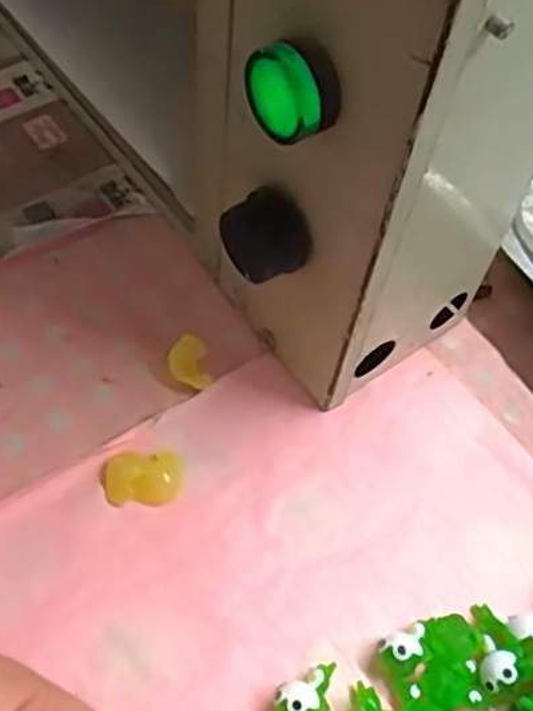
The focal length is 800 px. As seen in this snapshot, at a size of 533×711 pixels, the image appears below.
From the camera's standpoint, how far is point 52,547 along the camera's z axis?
0.301 metres

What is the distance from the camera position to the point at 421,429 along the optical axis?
33.7 cm

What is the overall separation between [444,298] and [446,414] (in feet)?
0.168

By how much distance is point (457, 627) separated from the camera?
286mm

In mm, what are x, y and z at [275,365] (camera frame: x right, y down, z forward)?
(4, 4, 352)

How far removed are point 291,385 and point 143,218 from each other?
0.121 meters

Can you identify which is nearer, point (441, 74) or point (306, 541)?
point (441, 74)

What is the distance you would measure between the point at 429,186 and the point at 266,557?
0.153m

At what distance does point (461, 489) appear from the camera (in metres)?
0.325

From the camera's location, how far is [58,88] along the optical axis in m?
0.448

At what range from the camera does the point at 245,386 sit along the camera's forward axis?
34.4 centimetres

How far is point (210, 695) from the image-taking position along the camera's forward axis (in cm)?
27.8

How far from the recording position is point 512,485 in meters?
0.329

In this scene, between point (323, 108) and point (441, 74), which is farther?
point (323, 108)

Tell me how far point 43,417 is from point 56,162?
15.6 centimetres

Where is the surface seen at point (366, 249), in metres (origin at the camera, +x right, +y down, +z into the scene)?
(0.032, -0.034, 0.253)

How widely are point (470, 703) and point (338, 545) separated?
0.232ft

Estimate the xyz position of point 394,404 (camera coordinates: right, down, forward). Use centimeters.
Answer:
(5.5, 2.1, 34.4)

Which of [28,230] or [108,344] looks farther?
[28,230]

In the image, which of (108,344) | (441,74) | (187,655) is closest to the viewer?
(441,74)

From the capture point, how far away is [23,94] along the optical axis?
448 mm

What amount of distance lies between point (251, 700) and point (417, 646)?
6.1 cm

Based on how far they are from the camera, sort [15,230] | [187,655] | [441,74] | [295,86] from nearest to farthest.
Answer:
[441,74] < [295,86] < [187,655] < [15,230]
